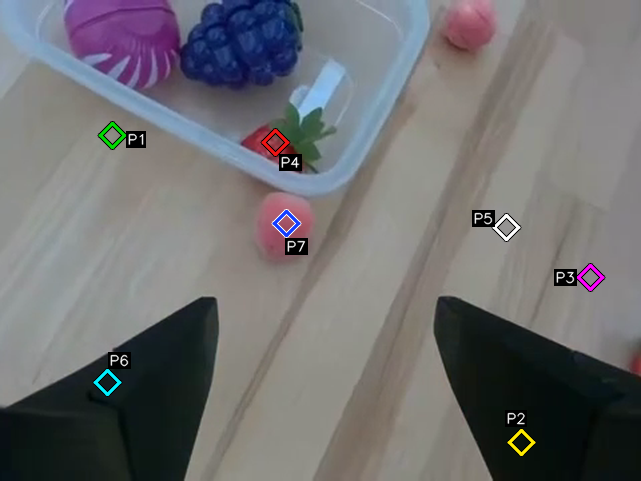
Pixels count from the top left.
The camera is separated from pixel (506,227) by 0.247 meters.
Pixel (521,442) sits 0.076 meters from the camera.
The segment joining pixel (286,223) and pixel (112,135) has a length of 0.109 meters.
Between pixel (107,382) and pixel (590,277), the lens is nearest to pixel (107,382).
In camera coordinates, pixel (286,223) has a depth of 0.200 meters.
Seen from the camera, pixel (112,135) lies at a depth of 0.223 meters.
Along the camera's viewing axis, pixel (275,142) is 0.204 meters out.
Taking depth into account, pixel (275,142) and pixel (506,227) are 0.137 meters apart.
